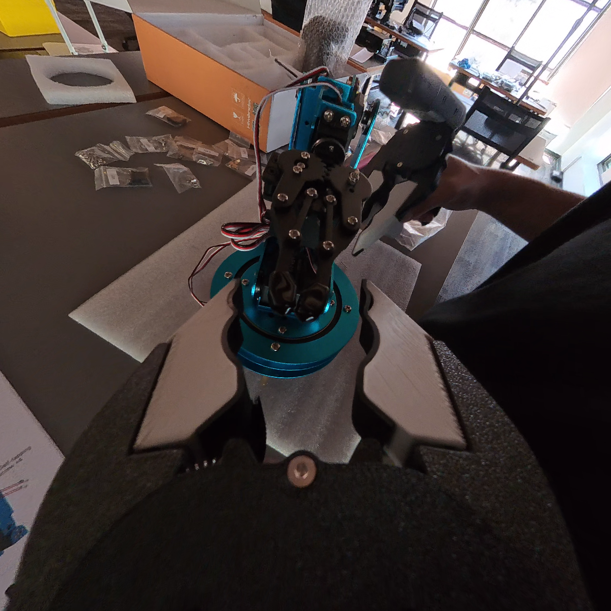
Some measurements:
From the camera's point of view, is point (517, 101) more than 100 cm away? yes
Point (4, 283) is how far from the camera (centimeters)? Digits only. 23
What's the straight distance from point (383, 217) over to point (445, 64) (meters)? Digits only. 6.32
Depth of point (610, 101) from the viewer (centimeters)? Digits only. 383
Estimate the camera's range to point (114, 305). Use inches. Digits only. 10
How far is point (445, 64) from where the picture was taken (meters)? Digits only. 4.48
